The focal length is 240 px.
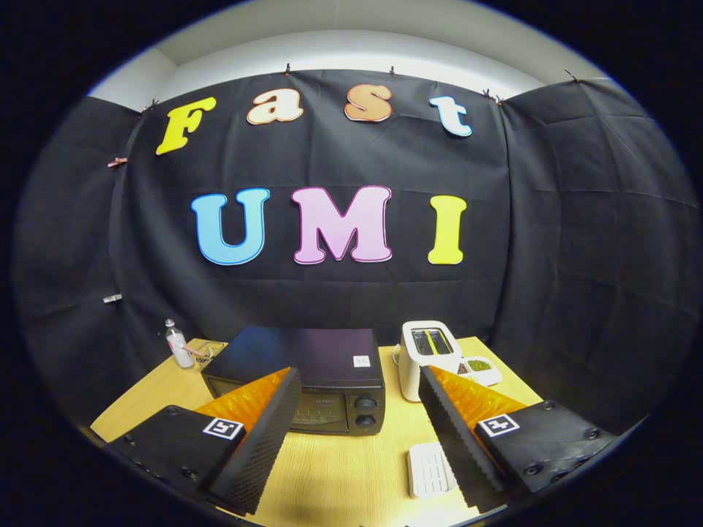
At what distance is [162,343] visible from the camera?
76.6 centimetres

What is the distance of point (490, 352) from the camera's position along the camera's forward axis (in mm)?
626

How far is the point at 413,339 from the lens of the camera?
0.518m

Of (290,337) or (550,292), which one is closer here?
(290,337)

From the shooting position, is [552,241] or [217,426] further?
[552,241]

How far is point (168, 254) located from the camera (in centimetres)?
75.4

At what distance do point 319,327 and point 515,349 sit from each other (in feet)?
2.965

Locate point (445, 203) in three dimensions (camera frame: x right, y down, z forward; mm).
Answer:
(378, -284, 892)

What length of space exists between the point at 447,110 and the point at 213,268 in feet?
4.196

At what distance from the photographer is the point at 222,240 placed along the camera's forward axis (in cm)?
80.9

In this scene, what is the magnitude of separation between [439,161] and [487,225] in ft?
1.245

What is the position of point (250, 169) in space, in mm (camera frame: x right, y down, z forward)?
(-386, -413, 791)

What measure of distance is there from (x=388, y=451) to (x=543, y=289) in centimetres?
91.2

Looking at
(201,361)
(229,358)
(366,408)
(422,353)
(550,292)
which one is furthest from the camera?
(550,292)

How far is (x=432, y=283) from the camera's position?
3.015 ft

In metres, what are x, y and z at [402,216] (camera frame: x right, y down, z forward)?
(0.192, -0.207, 0.882)

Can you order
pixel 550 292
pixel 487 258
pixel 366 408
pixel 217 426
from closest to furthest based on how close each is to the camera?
pixel 217 426
pixel 366 408
pixel 550 292
pixel 487 258

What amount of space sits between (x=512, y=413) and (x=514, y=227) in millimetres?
1112

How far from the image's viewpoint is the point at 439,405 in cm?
9.1

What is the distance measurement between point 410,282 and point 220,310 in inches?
29.89

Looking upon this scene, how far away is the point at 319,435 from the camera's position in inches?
13.86

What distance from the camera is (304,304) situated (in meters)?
0.873

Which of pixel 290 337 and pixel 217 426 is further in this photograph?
pixel 290 337
